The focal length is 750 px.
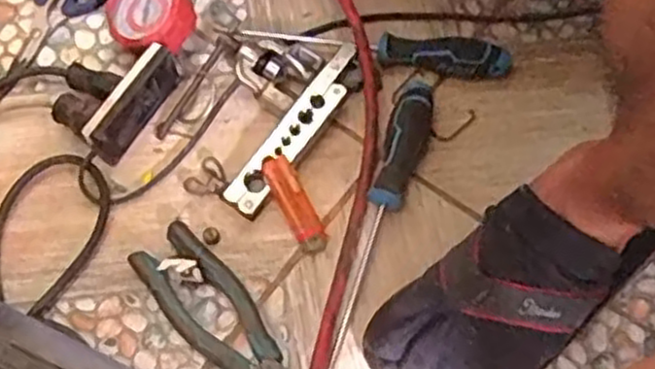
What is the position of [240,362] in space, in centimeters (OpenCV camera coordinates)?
(-6.2, 12.8, 53.5)

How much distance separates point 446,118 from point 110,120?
10.97 inches

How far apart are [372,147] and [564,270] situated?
183 millimetres

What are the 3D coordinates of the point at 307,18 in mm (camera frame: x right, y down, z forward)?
(-18, -151, 685)

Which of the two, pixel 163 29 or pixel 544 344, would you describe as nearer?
pixel 544 344

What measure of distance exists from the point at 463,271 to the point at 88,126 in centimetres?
30.3

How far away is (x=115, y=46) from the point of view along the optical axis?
0.663m

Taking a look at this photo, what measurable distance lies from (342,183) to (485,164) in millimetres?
120

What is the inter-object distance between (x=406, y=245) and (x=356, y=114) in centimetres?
12.7

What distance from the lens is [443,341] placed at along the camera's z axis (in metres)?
0.522

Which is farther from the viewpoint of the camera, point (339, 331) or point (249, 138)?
point (249, 138)

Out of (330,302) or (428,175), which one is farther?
(428,175)

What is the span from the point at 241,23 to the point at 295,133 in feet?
0.451

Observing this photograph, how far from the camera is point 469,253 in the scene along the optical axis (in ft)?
1.755

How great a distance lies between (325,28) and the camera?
26.71 inches

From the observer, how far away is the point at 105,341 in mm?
549

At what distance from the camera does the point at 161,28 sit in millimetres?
619

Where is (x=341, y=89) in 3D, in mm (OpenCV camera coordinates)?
(12, -79, 628)

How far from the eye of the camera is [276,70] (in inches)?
25.15

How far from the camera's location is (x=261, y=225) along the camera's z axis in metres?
0.593

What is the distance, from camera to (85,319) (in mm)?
553
